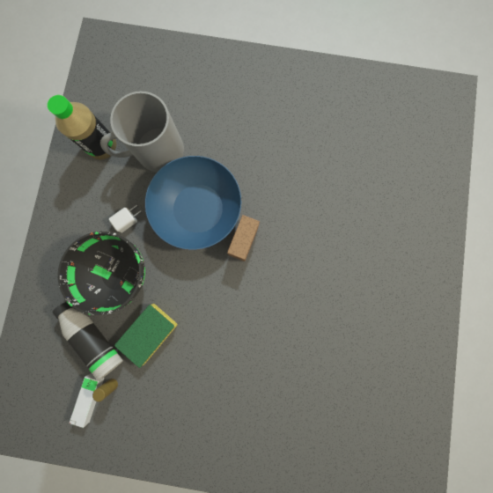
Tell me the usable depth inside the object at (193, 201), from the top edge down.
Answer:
4 centimeters
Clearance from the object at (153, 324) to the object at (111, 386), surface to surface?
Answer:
5 centimeters
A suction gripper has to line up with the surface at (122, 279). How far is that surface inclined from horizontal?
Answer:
0 deg
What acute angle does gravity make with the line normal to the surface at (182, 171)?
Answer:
51 deg
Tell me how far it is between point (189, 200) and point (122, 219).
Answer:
12 centimeters
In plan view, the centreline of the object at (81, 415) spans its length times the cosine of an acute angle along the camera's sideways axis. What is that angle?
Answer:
74 deg
